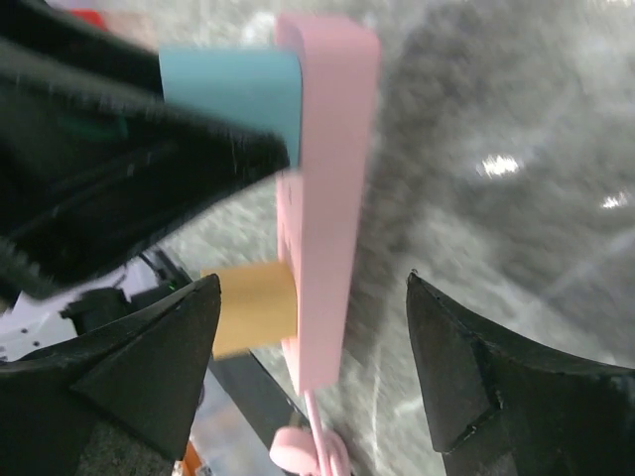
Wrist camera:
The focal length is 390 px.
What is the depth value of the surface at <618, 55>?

107 millimetres

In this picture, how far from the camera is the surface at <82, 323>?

432 millimetres

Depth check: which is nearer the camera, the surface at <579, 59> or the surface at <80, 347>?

The surface at <80, 347>

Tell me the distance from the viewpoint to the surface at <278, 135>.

127 millimetres

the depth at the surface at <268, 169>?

128 millimetres

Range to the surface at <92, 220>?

116 millimetres

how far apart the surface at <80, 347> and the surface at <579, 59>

151 millimetres

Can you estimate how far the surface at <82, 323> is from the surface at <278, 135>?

418 millimetres

